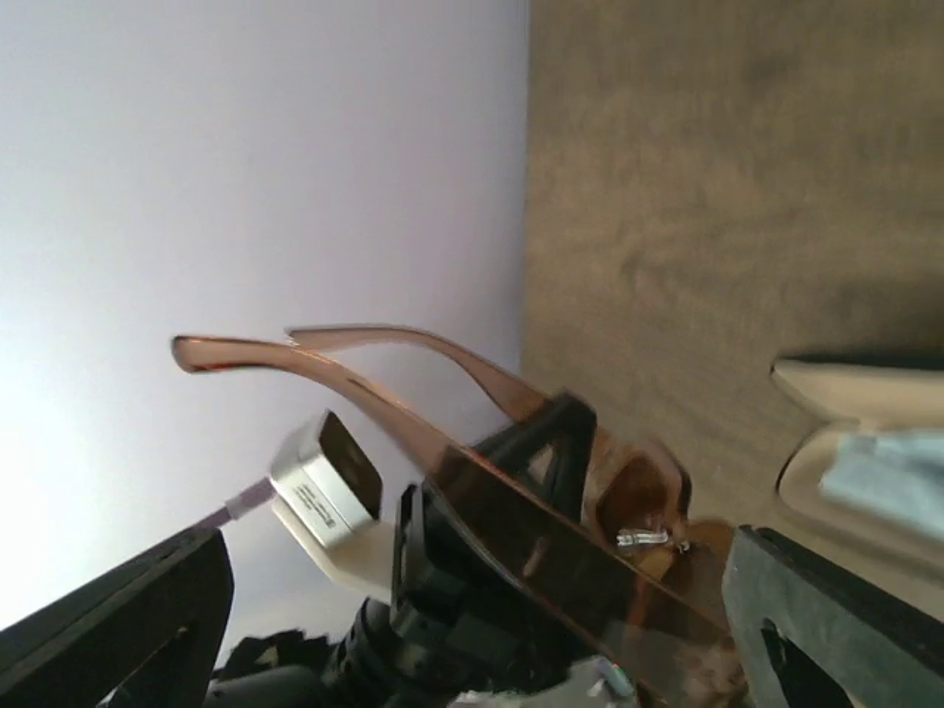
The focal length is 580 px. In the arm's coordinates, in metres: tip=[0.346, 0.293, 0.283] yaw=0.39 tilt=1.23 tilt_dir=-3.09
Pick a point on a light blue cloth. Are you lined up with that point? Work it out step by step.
Light blue cloth: at (887, 472)
Where the gripper would land, going straight down: right of the image
Offset right in the image ≈ -0.098 m
Offset up in the image ≈ -0.043 m
Image right, in the arm's axes = (cos(yaw), sin(yaw)) = (cos(0.39), sin(0.39)) = (0.925, 0.380)
Image up, in the arm's axes = (-sin(yaw), cos(yaw)) = (-0.380, 0.925)
Move = offset right * image right + offset up * image up = -0.098 * (0.925, 0.380) + (-0.043) * (-0.380, 0.925) = (-0.074, -0.077) m
Goal = tip + move = (0.346, 0.293) + (-0.074, -0.077) = (0.272, 0.216) m
Distance to move = sqrt((-0.074)^2 + (-0.077)^2) = 0.107 m
Lined up (within 0.02 m)? 0.107 >= 0.02, so no
